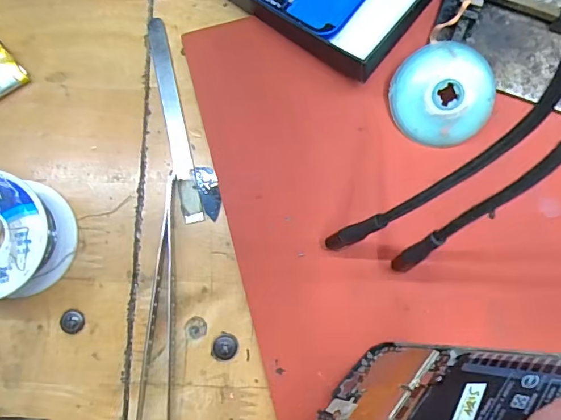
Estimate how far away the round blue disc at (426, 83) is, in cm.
19.7
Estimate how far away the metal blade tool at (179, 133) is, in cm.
21.5
